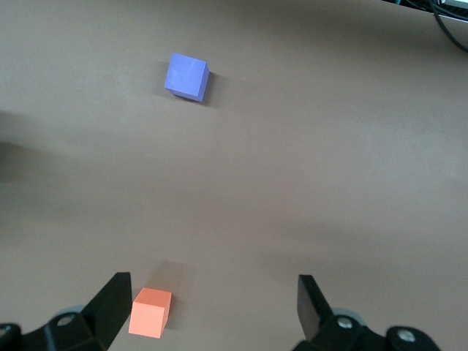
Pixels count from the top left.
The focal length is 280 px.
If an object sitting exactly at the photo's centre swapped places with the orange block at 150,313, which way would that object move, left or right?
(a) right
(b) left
b
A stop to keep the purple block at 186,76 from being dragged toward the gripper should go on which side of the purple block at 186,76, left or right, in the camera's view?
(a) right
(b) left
a
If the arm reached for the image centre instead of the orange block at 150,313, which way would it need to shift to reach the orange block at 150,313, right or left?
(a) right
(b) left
b
